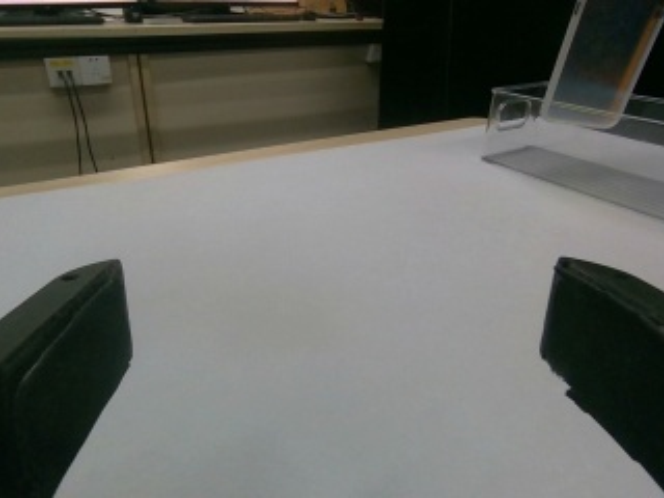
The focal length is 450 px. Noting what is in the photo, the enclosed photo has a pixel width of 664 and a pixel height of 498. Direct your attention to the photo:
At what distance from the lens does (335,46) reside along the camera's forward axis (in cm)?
170.6

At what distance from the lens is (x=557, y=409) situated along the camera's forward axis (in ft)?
0.67

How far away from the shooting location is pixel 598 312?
78mm

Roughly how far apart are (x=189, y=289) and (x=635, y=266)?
0.958 ft

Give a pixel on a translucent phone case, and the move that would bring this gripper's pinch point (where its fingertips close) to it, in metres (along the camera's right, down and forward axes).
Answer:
[606,52], offset (0.243, -0.182, 0.307)

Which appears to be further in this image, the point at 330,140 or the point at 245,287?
the point at 330,140

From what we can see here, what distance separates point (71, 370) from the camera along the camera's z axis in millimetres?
70

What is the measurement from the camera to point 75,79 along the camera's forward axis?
3.971 feet

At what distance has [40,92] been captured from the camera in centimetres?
118.8

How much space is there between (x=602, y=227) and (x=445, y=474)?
0.908ft

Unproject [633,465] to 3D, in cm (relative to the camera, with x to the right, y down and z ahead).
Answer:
(11.5, 8.3, 18.3)

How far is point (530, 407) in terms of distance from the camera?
0.20 meters

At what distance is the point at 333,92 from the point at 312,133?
0.592 ft

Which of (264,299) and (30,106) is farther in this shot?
(30,106)

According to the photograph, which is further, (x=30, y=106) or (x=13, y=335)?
(x=30, y=106)

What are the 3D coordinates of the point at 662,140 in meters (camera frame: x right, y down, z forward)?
(0.249, -0.082, 0.362)

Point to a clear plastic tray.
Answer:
(613, 171)

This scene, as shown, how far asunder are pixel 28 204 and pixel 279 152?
29.7 cm

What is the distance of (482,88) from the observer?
130.0cm
